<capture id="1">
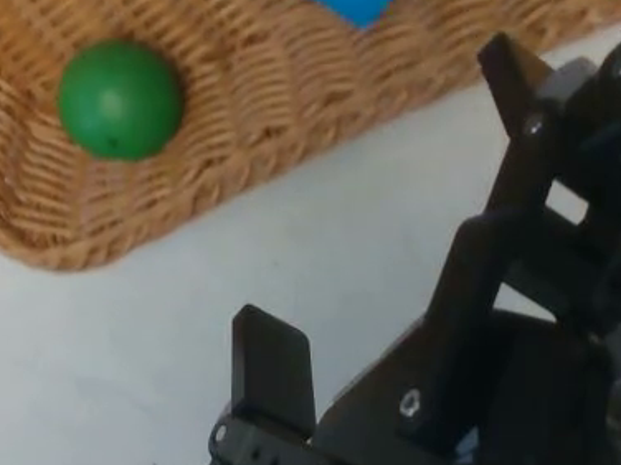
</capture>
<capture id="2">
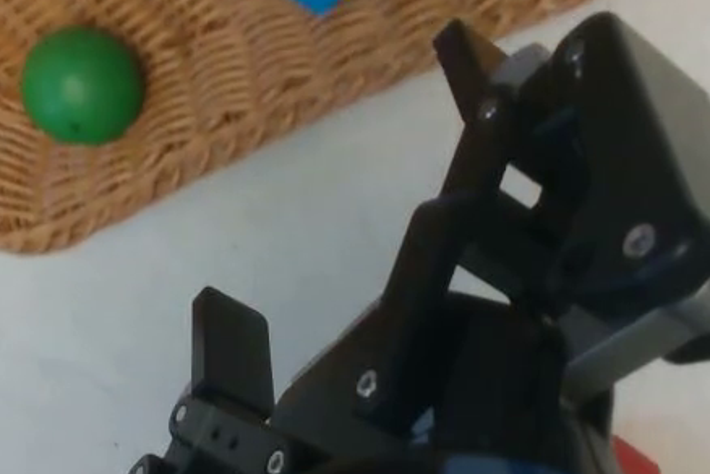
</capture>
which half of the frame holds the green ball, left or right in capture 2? left
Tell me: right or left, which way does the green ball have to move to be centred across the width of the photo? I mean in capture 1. right
